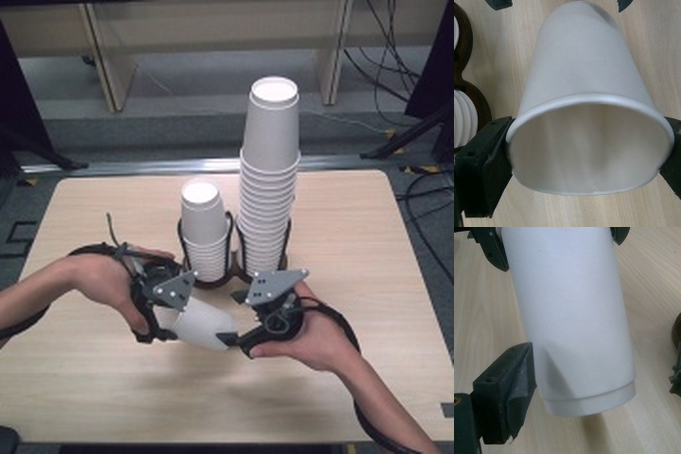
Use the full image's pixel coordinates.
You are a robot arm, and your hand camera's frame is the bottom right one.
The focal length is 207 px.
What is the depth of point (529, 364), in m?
0.082
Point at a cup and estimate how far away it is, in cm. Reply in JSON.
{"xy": [575, 311], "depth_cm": 9.8}
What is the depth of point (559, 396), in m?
0.105
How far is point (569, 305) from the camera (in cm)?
9.8
